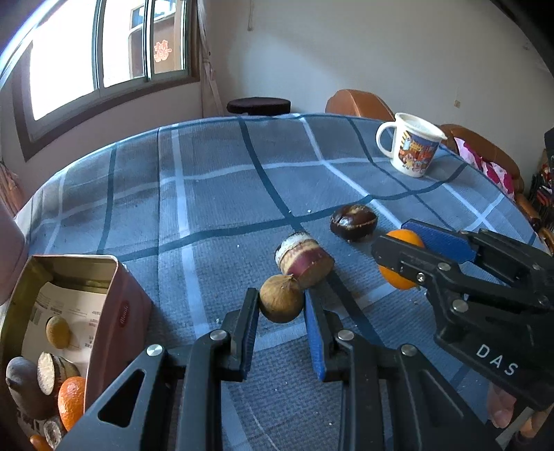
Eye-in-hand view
Tell me the width of the small brown fruit at [281, 298] in the real world. 2.3 cm
Estimate, in the real 3D scene, the distance from the small brown fruit at [281, 298] to the mug at [416, 138]. 33.4 cm
